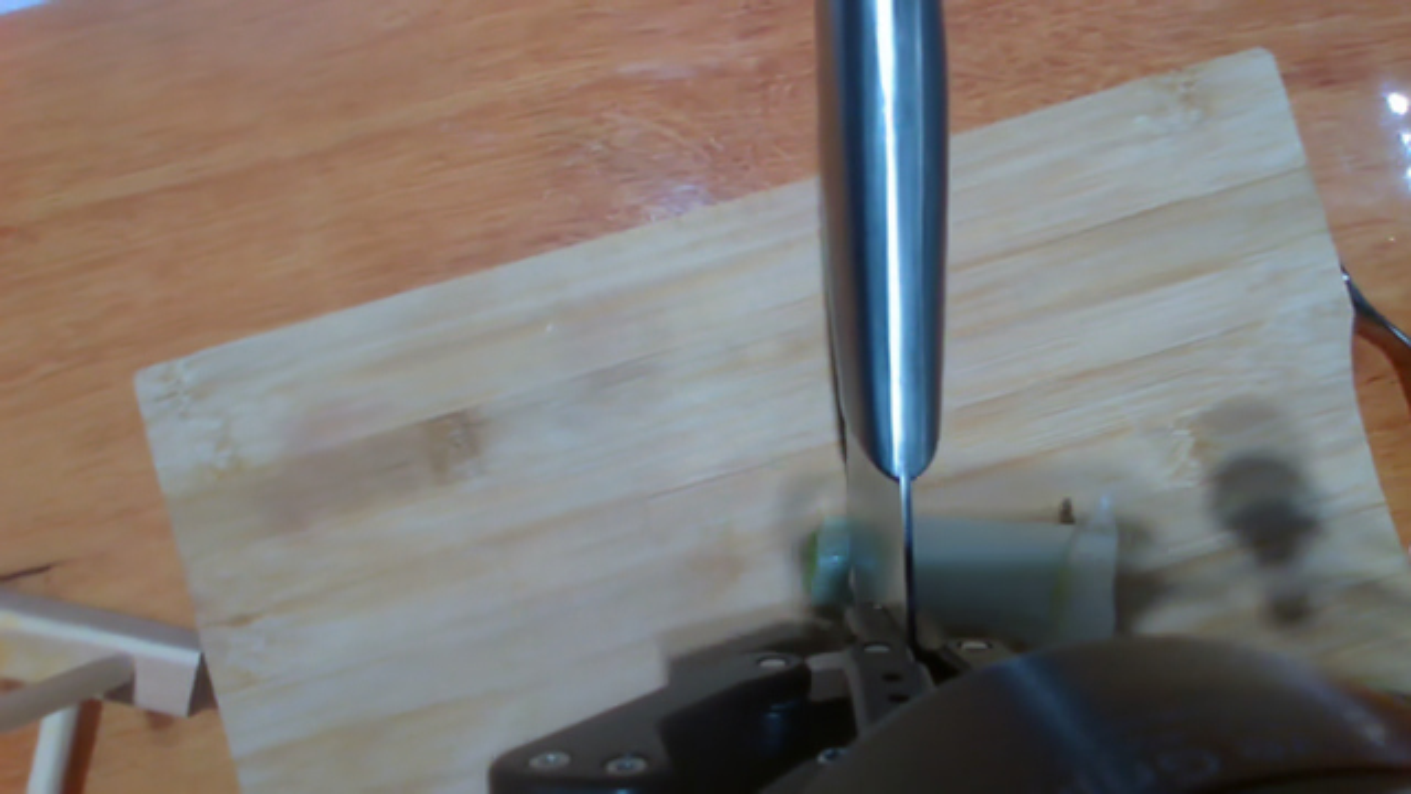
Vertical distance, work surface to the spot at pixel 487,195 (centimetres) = 0.0
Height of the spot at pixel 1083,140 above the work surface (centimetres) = 1.6
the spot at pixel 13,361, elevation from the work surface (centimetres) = 0.0
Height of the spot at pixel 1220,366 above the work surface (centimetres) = 1.5
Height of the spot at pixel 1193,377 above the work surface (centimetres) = 1.5
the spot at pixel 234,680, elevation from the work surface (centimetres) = 1.7
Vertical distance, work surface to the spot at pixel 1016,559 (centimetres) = 4.6
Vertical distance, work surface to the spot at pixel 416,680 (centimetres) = 1.7
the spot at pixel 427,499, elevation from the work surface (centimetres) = 1.7
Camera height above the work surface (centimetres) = 29.5
